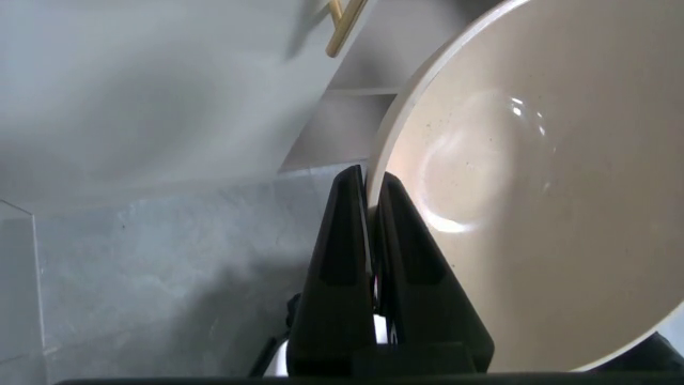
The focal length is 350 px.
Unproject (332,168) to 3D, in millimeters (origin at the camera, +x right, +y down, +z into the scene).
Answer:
(-20, -70, 893)

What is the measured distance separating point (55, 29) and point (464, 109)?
0.850 feet

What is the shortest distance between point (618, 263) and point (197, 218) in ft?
2.424

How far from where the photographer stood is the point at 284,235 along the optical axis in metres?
0.809

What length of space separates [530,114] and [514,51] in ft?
0.113

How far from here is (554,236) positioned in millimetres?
164

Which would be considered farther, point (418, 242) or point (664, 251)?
point (664, 251)

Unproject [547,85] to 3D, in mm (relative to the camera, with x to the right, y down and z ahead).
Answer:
(86, -46, 143)

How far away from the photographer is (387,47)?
524mm

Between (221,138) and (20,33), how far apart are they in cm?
24.7

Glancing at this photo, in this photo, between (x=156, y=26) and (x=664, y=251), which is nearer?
(x=664, y=251)

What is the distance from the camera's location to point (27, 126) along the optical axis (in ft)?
1.020

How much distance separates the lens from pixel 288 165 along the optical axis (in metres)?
0.712

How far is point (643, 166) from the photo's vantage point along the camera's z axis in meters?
0.145

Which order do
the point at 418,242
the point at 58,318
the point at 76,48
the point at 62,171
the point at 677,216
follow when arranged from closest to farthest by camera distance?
the point at 418,242 < the point at 677,216 < the point at 76,48 < the point at 62,171 < the point at 58,318

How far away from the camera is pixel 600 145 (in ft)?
0.496

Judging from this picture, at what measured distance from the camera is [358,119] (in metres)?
0.802

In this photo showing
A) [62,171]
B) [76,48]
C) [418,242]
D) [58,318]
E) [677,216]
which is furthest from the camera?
[58,318]

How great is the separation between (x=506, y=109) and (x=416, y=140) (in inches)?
1.77

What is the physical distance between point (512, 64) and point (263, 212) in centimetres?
71.9

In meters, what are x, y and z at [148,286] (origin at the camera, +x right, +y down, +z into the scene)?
(-0.382, 0.179, 0.685)

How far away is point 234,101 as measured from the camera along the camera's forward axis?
38.0cm

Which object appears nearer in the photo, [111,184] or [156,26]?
[156,26]
